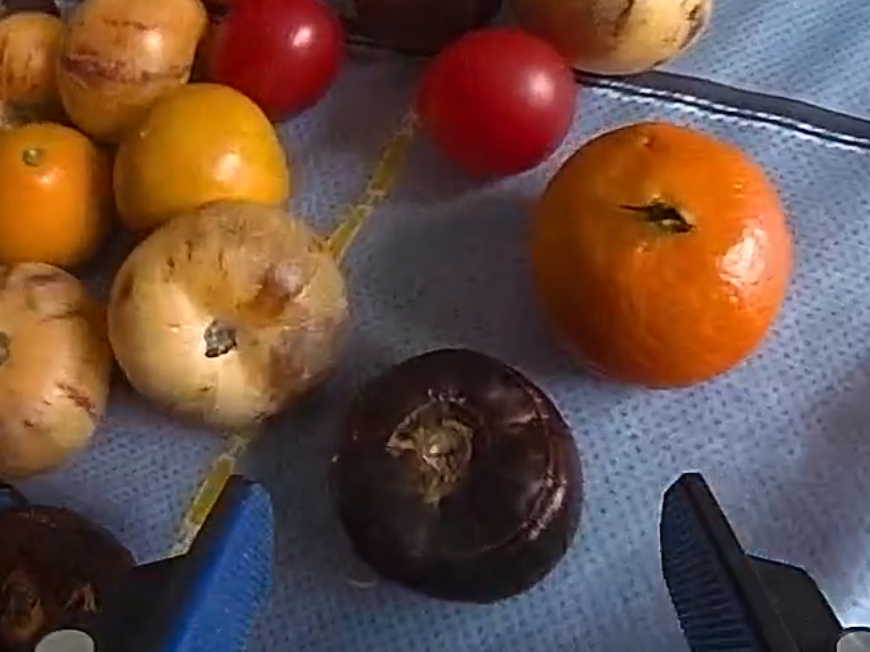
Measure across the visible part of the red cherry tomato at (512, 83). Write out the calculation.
Actual size ≈ 3.0 cm
Edge pixels: (448, 156), (547, 44)
Size in the image = √((547 - 448)² + (156 - 44)²) = 149 px
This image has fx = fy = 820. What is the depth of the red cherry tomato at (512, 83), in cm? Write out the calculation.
Depth = focal length × actual size / size in the image = 820 × 3.0 / 149 = 16.5 cm
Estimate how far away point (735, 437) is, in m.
0.141
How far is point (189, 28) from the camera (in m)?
0.174
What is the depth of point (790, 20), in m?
0.179
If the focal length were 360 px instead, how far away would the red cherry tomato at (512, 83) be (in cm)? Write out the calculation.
Depth = focal length × actual size / size in the image = 360 × 3.0 / 149 = 7.2 cm
